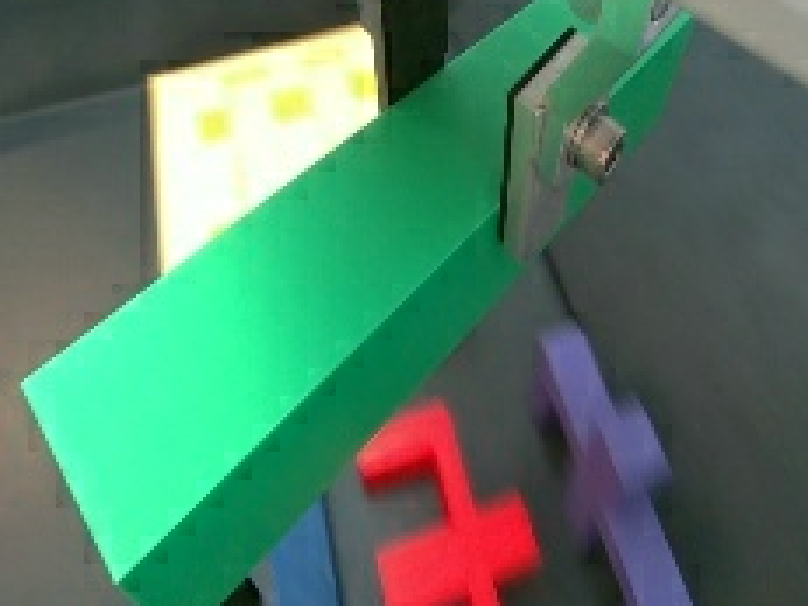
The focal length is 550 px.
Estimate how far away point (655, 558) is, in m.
0.32
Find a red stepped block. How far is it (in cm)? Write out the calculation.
Location: (452, 565)
Edges: (381, 585), (535, 555)
Size in the image = √((535 − 381)² + (585 − 555)²) = 157 px
Real size ≈ 9.9 cm
Depth = focal length × real size ÷ size in the image = 550 × 9.9 ÷ 157 = 34.7 cm
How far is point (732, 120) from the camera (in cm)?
38.5
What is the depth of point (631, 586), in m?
0.31
